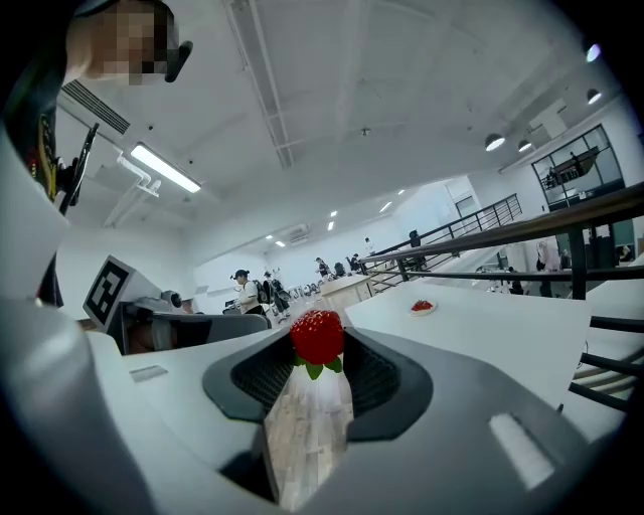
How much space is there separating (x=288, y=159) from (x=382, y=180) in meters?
2.148

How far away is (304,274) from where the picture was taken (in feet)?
20.550

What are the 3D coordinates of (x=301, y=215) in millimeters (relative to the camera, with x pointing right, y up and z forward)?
(-393, 823, 3084)

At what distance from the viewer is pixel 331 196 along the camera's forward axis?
10.151 feet

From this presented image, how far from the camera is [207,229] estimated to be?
2.990 metres

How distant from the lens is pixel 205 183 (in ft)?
8.029

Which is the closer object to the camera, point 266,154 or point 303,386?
point 303,386

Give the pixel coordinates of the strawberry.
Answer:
(317, 336)

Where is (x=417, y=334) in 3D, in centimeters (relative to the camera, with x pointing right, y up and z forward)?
(39.4, -32.3, 51.5)

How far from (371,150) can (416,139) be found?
4.739 feet

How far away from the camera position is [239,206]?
301.0 cm

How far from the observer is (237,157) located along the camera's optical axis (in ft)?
7.440

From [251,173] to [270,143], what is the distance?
2.726 feet

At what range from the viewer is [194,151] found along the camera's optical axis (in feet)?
5.513

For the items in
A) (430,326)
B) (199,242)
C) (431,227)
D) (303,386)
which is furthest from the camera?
(431,227)

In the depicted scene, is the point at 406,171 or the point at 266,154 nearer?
the point at 266,154

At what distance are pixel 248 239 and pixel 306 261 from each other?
337.5cm

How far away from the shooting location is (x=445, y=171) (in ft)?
10.281
